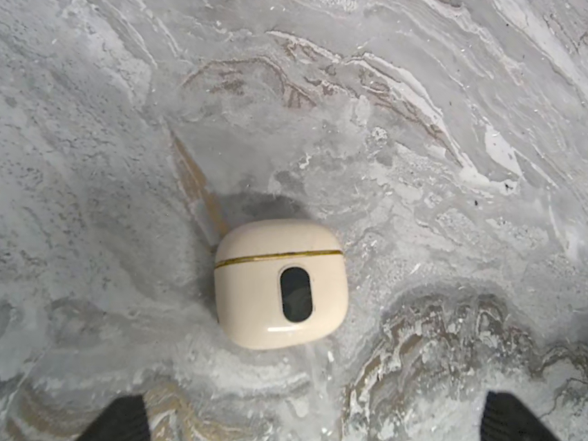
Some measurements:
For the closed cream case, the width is 5.1 cm.
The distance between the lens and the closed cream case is 17.4 cm.
